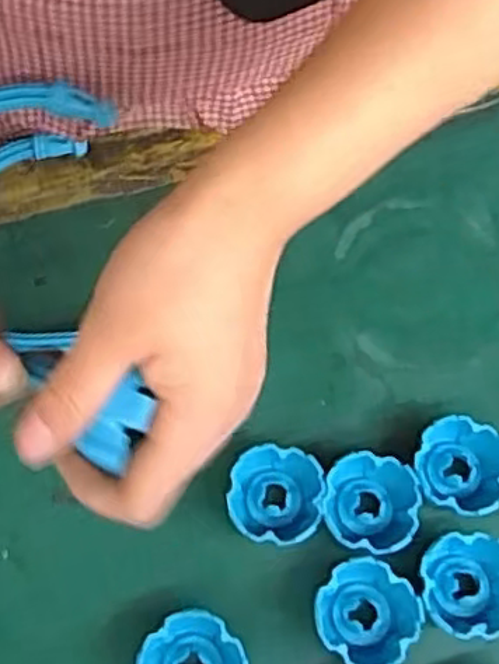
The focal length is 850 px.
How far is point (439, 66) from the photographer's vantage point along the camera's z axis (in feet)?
0.884

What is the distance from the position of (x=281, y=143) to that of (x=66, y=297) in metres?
0.253

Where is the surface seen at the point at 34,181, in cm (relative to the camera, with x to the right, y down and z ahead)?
(-13.3, -9.4, 51.6)

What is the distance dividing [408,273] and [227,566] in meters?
0.197

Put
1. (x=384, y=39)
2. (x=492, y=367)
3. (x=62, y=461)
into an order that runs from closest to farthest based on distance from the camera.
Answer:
(x=384, y=39) < (x=62, y=461) < (x=492, y=367)

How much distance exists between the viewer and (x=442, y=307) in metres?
0.502

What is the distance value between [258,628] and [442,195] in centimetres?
27.5

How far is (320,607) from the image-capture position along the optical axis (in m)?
0.425

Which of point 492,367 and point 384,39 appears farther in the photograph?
point 492,367

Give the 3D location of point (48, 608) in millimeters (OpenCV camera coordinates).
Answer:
(-103, 140, 441)

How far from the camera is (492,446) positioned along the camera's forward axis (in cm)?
45.3

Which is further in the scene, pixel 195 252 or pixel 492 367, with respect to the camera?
pixel 492 367

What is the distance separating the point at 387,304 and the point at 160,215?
245mm

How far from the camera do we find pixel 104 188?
515 millimetres

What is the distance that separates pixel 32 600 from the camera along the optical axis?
441 millimetres

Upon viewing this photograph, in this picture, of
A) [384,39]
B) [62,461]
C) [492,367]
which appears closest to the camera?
[384,39]

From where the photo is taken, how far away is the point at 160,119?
46.2 cm

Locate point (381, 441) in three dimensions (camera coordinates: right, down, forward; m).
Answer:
(0.072, 0.059, 0.472)

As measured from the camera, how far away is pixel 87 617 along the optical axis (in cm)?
44.2

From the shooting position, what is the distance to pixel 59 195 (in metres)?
0.514

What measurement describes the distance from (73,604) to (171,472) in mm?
184

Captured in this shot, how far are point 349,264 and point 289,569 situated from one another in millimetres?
178
